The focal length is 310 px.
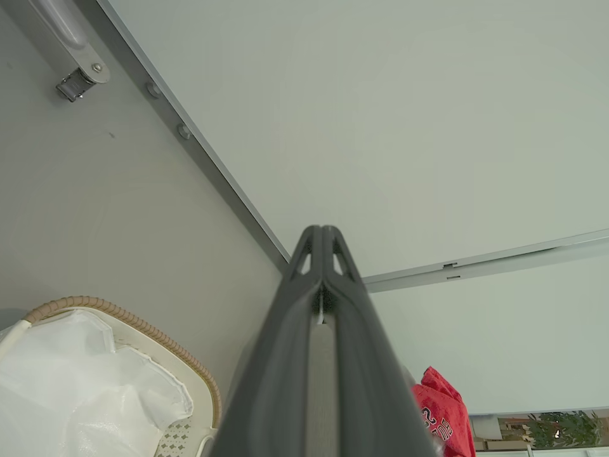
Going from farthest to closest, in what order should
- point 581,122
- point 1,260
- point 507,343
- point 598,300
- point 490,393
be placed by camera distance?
point 490,393 → point 507,343 → point 598,300 → point 581,122 → point 1,260

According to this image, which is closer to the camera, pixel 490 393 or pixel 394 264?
pixel 394 264

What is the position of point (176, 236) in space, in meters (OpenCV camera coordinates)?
(-0.279, 0.017, 0.676)

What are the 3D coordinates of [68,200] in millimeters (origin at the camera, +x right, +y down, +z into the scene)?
(-383, -46, 498)

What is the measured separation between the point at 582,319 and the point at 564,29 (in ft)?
2.68

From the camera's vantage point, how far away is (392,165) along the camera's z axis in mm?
671

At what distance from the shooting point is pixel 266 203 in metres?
0.78

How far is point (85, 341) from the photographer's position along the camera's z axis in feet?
1.17

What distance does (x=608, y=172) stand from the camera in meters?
0.60

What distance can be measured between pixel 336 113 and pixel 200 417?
58.9 centimetres

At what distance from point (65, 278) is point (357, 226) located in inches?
23.56

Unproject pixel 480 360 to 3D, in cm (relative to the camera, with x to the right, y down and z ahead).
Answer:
(63.4, 47.6, 105.6)

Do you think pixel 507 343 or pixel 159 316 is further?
pixel 507 343

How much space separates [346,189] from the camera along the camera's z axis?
722 millimetres

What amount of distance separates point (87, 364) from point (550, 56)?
33.01 inches

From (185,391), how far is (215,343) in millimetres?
230

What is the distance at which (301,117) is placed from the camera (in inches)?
25.01

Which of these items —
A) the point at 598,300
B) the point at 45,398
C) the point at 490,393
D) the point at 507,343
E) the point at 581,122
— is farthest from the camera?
the point at 490,393

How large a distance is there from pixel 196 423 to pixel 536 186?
0.80m

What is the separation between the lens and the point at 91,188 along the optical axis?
54.1cm

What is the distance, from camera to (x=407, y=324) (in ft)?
3.25

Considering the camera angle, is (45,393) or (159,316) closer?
(45,393)

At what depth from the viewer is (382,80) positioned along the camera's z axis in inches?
22.52
